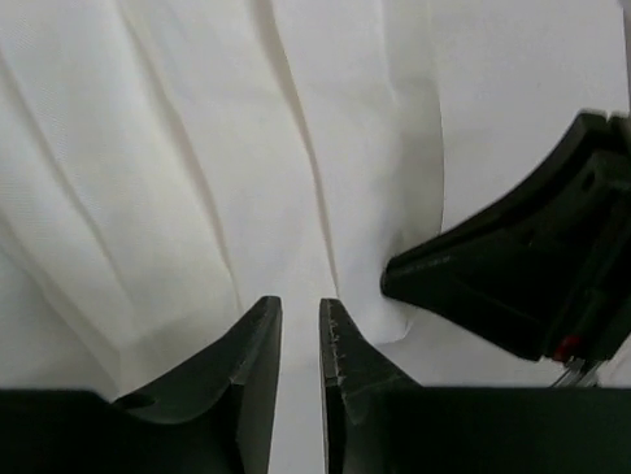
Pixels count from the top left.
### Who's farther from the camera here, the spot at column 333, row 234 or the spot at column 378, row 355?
the spot at column 333, row 234

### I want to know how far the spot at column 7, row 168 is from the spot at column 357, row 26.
21.3 centimeters

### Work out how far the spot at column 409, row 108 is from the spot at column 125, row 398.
31.1 centimeters

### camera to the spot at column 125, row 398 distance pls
7.9 centimeters

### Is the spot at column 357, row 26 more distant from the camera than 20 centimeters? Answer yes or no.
yes

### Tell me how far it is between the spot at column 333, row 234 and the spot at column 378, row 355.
21.0 centimeters

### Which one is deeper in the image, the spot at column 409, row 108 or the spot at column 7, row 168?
the spot at column 409, row 108

